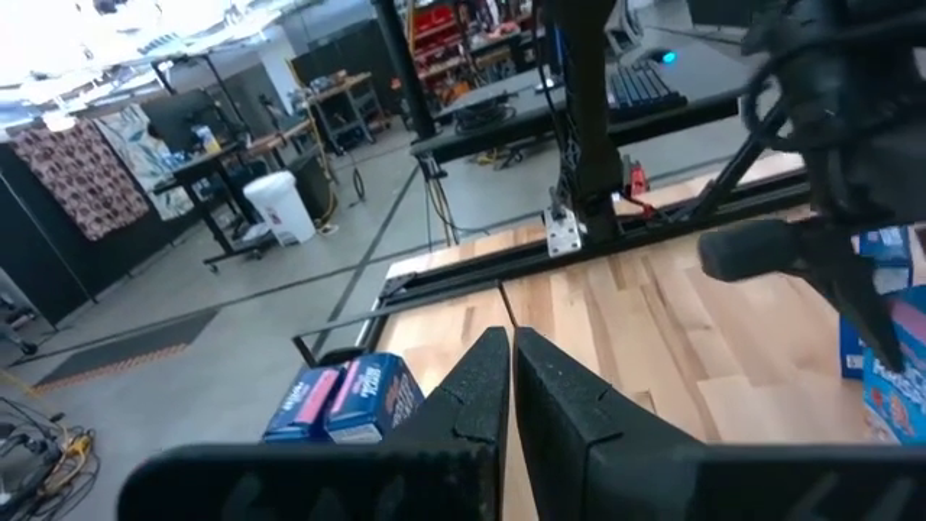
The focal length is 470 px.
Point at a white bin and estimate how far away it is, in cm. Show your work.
Pixel: (271, 194)
Endpoints: (265, 175), (293, 243)
Size in the image = √((293 - 265)² + (243 - 175)²) = 74 px
Actual size ≈ 65.6 cm
Depth = focal length × actual size / size in the image = 470 × 65.6 / 74 = 416.6 cm
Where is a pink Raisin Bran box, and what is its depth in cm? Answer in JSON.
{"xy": [894, 390], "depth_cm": 27.0}
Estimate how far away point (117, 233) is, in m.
5.166
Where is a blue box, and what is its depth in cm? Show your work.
Pixel: (381, 397)
Endpoints: (328, 432), (405, 367)
Size in the image = √((405 - 328)² + (432 - 367)²) = 101 px
Actual size ≈ 7.6 cm
Depth = focal length × actual size / size in the image = 470 × 7.6 / 101 = 35.4 cm
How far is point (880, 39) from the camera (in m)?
0.217
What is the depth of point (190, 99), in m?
3.913
